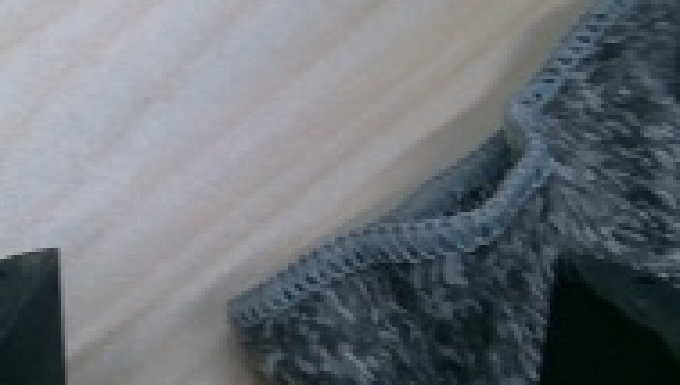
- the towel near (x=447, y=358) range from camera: 9.9 centimeters
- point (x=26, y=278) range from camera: 8.4 centimeters
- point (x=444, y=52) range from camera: 14.8 centimeters
